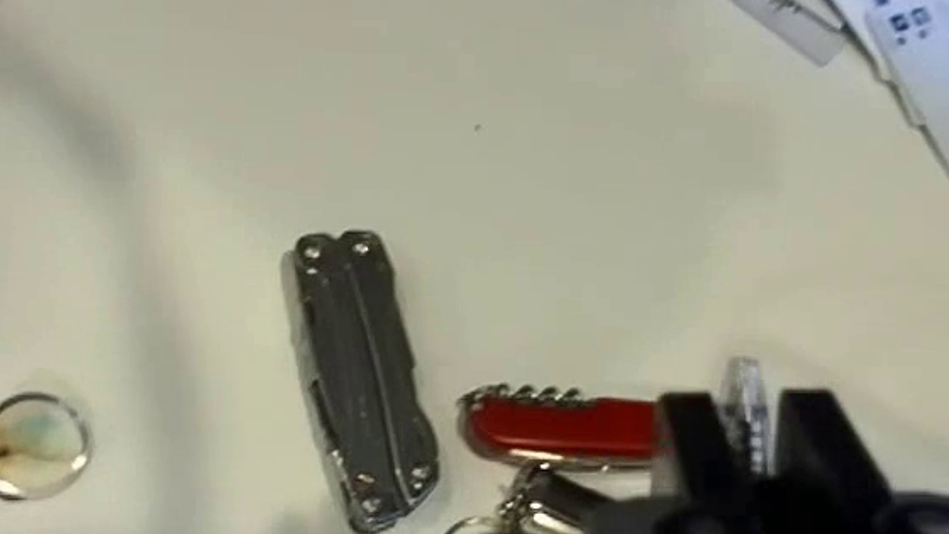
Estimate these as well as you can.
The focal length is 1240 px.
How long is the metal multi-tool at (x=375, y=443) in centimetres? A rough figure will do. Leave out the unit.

10

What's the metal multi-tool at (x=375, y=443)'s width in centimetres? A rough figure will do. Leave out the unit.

3

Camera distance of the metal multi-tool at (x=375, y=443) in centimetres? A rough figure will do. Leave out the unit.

38

